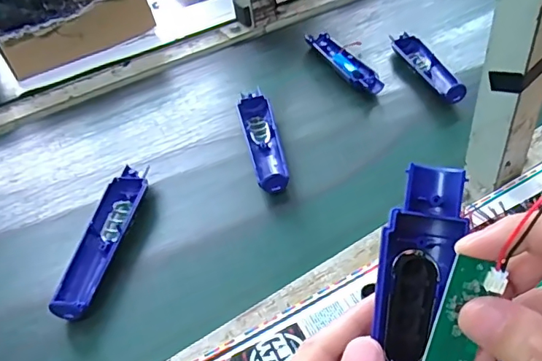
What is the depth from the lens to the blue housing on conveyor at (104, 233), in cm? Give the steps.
Edge pixels: (135, 171), (62, 318)
Real size across the line of sight: about 15.2 cm
Apparent size = sqrt((135 - 62)^2 + (318 - 171)^2) = 164 px
Focal length: about 510 px
Depth = focal length * real size / apparent size = 510 * 15.2 / 164 = 47.3 cm
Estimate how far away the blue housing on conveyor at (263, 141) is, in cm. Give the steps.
Edge pixels: (250, 92), (278, 193)
Real size across the line of sight: about 11.5 cm
Apparent size = sqrt((278 - 250)^2 + (193 - 92)^2) = 105 px
Depth = focal length * real size / apparent size = 510 * 11.5 / 105 = 55.9 cm
